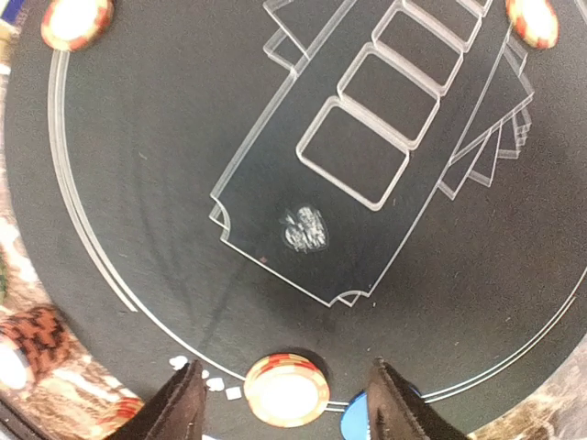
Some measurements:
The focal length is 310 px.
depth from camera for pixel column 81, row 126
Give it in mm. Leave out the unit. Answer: 133
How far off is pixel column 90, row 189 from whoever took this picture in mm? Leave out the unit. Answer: 136
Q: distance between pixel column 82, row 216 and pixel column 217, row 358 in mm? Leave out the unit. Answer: 100
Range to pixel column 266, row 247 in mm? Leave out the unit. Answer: 141
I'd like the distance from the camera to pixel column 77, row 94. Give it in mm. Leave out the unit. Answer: 131
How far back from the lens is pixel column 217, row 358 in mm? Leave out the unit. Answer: 145
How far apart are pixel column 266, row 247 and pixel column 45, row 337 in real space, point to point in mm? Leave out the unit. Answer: 131
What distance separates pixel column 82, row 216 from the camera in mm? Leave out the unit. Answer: 137
